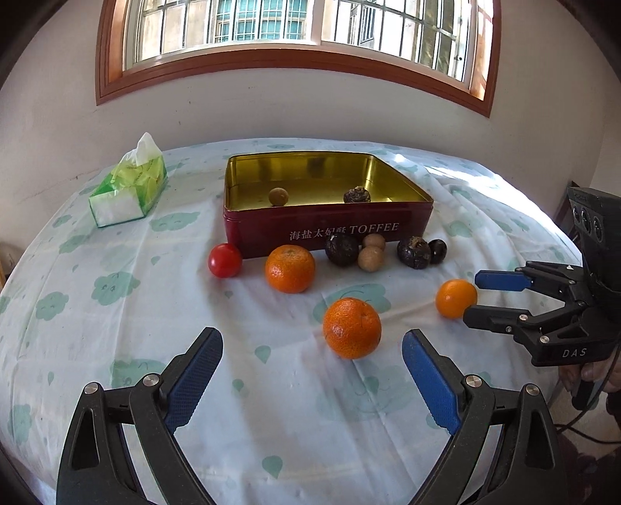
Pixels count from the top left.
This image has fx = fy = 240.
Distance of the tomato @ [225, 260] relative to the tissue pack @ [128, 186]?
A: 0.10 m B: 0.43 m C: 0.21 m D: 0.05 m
C: 0.21 m

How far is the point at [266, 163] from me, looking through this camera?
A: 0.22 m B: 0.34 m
B: 0.34 m

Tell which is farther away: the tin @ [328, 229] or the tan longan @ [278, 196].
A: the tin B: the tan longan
B: the tan longan

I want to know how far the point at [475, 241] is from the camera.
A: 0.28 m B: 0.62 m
A: 0.28 m

